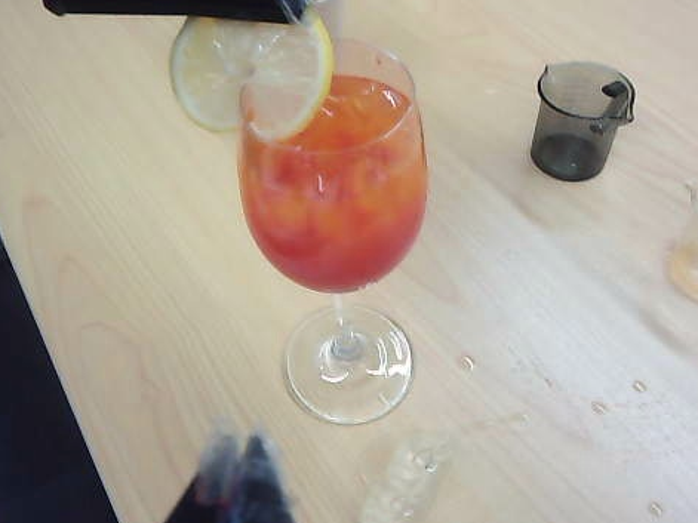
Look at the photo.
How far must the end effector move forward until its tips are level with the lemon slice (inches)? Reply in plain English.
6.7 inches along the approach axis.
Relative to the hand, does the lemon slice fall on the left or right? Reply in plain English.
Left, no doubt.
